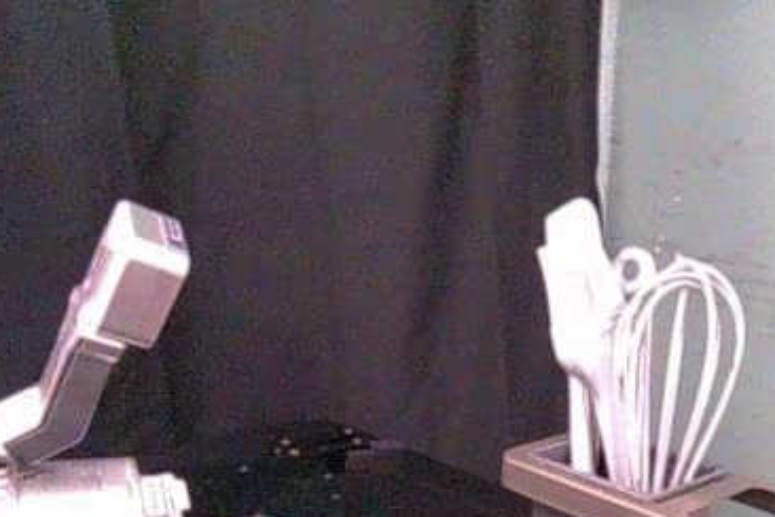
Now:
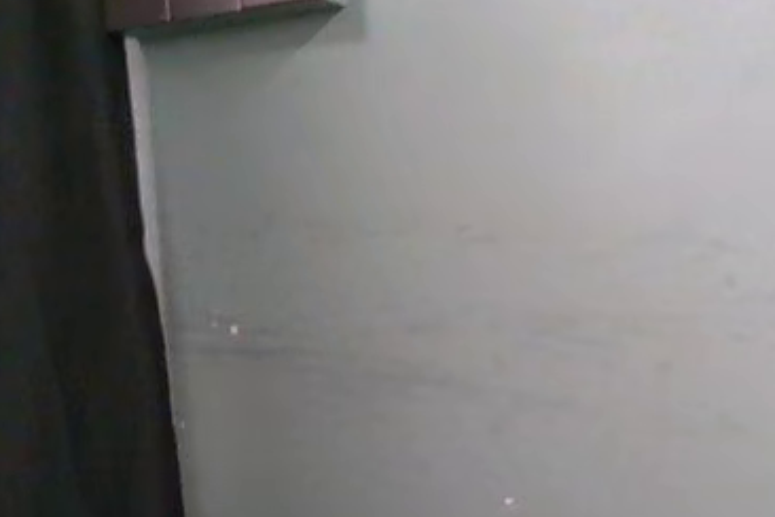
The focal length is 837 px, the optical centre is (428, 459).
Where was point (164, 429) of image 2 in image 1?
hidden
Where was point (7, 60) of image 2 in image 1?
out of view
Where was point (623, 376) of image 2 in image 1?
out of view
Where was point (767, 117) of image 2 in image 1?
out of view
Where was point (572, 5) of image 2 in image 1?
out of view
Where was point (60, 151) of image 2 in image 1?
[532, 78]
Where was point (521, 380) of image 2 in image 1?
out of view
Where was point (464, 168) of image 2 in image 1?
out of view
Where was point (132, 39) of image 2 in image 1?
out of view
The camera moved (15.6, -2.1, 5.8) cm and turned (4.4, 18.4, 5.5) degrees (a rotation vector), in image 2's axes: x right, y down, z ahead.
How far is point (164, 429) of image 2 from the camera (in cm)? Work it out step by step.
Match in image 1: hidden, so can't triangulate
Estimated depth ≈ 92.4 cm
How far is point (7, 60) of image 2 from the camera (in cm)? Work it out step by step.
Match in image 1: out of view, so can't triangulate
Estimated depth ≈ 78.5 cm
